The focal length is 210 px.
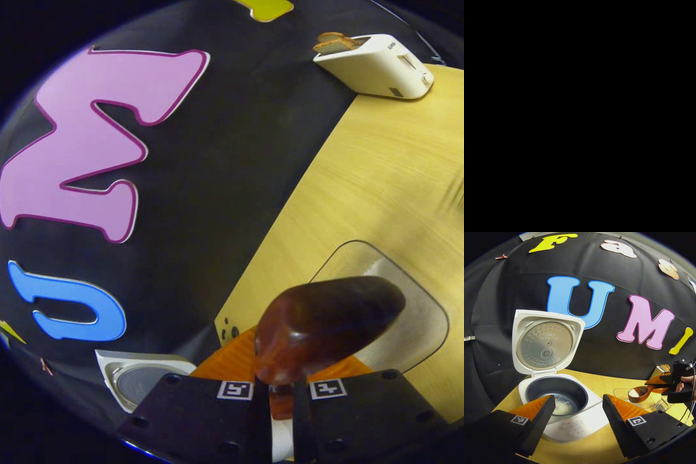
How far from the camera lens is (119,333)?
42.1 centimetres

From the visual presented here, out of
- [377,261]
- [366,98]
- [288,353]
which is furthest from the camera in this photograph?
[366,98]

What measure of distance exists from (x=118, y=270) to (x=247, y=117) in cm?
38.6

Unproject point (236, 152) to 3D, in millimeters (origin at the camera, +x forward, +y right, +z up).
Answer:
(344, 2, 158)

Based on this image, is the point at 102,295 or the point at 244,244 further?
the point at 244,244

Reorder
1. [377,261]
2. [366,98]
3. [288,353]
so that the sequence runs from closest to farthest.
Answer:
[288,353], [377,261], [366,98]

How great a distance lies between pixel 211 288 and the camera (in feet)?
1.77

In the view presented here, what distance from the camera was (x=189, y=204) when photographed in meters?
0.36

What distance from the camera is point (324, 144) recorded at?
0.43 meters

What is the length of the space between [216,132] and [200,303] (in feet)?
1.58

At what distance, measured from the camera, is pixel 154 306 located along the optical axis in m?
0.46

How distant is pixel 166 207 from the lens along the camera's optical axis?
337 millimetres

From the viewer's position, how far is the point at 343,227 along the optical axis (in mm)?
336

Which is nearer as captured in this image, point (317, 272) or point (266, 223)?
point (317, 272)

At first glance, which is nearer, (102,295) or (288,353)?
(288,353)

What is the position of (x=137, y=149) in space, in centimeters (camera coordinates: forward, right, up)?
(25.3, -14.0, 13.0)

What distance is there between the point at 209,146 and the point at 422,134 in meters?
0.37

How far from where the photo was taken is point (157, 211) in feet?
1.09

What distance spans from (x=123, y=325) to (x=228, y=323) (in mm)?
335

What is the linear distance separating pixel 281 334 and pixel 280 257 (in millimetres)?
428

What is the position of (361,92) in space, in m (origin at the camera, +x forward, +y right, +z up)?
(0.298, 0.268, 0.372)

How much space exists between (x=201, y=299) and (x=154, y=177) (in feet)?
1.28

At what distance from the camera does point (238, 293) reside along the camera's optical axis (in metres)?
0.60
